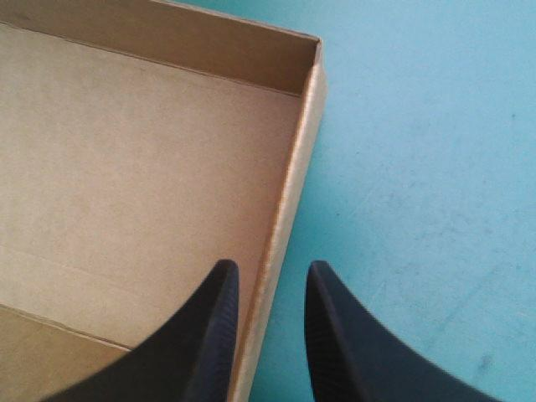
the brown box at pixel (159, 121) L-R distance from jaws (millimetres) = left 70
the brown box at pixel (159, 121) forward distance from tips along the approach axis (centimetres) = 16
